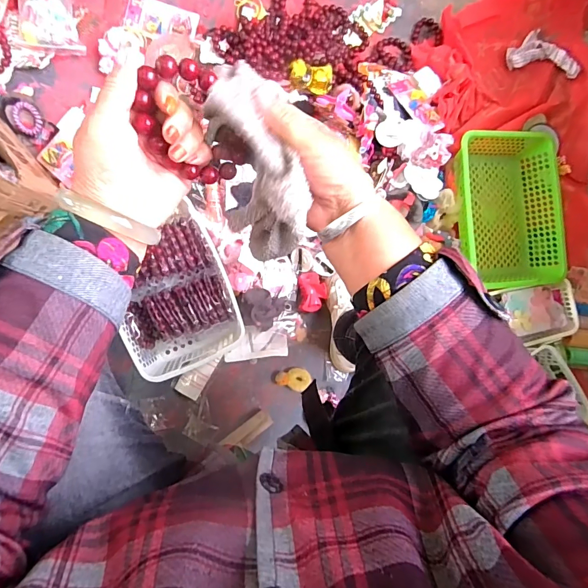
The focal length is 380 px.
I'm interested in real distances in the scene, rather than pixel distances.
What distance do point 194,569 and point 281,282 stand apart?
584mm

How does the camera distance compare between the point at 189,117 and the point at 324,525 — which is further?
the point at 189,117

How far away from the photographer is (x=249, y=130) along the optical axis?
10.10 inches

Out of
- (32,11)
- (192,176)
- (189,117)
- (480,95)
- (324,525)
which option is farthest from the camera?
(480,95)

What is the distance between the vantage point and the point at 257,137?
260 millimetres

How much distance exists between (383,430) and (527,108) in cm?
89.9

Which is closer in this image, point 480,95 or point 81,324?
point 81,324

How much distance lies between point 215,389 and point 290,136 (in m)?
0.606

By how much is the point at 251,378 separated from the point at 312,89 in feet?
1.943

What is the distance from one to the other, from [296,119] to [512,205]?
2.695 ft

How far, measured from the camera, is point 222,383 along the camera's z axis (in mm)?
776

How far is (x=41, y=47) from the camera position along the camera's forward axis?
2.277ft

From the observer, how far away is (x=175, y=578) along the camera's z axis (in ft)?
0.651

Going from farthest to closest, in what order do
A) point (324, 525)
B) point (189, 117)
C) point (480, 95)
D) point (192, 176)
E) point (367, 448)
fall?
point (480, 95)
point (367, 448)
point (192, 176)
point (189, 117)
point (324, 525)

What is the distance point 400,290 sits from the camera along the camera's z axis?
282mm

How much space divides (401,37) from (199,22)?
0.450m

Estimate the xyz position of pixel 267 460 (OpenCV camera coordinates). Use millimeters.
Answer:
(-21, 129, 305)

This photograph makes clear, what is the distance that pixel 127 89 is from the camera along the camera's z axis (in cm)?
25.0

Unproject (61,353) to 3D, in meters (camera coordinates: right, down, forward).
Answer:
(-0.146, 0.037, 0.243)

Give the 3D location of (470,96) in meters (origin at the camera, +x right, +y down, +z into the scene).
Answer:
(0.402, -0.450, 0.854)

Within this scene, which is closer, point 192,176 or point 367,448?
point 192,176

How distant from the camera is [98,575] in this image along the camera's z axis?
0.727 ft

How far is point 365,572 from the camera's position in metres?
0.199
